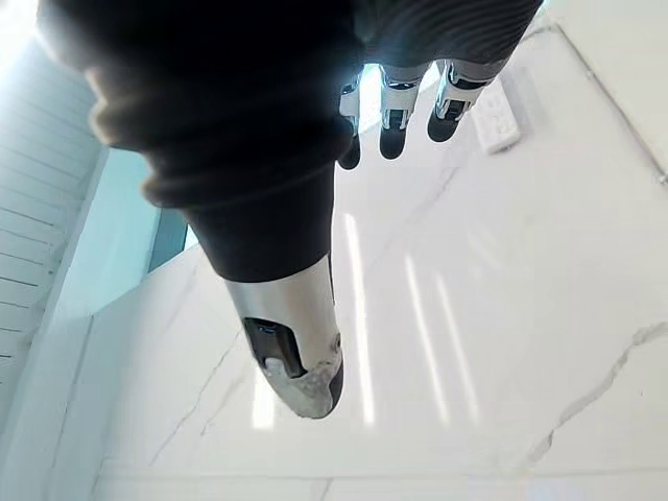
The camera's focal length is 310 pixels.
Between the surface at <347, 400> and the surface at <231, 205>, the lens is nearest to the surface at <231, 205>.
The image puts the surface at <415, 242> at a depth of 0.604 metres.
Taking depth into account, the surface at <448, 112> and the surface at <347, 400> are 0.540 metres apart.
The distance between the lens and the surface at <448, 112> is 0.152 metres.
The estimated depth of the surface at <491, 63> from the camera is 0.086 metres.
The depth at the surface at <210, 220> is 0.049 metres.
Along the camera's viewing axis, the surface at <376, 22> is 0.062 metres out.
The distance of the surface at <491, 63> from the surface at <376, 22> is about 0.043 metres.
